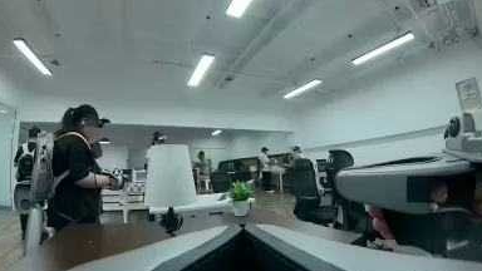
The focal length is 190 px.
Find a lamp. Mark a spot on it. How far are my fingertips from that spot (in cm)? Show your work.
Where the fingertips would meet: pixel (249, 224), depth ~ 11.0 cm
Lamp: pixel (168, 185), depth ~ 50.5 cm
Forward = object depth - fingertip depth = 50.5 - 11.0 = 39.5 cm
Right of the fingertips ~ -19.8 cm
Down from the fingertips ~ 8.1 cm
Straight-line distance = sqrt(forward**2 + right**2 + down**2) = sqrt(39.5**2 + (-19.8)**2 + 8.1**2) = 44.9 cm
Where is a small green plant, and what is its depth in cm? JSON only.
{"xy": [239, 193], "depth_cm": 112.1}
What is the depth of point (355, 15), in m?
2.630
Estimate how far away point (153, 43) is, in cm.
346.9
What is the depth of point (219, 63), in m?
4.355
